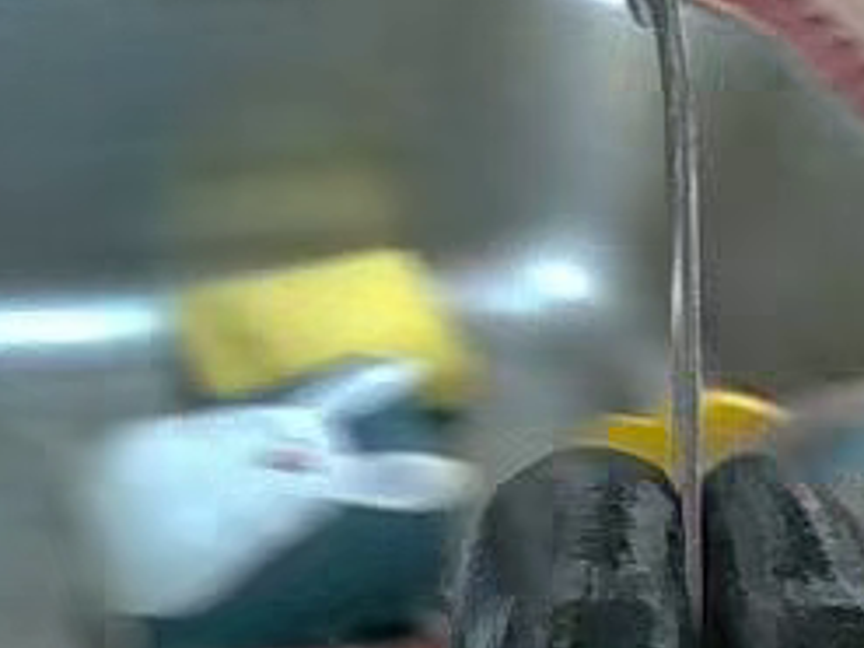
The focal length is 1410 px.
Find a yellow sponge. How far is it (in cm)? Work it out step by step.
Pixel: (253, 331)
Endpoints: (179, 316), (455, 329)
Size in the image = sqrt((455 - 179)**2 + (329 - 316)**2) = 276 px
Physical size ~ 9.8 cm
Distance = focal length * physical size / size in the image = 1410 * 9.8 / 276 = 50.1 cm
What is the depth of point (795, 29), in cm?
47.2
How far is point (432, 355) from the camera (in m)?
0.507
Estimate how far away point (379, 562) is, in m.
0.400
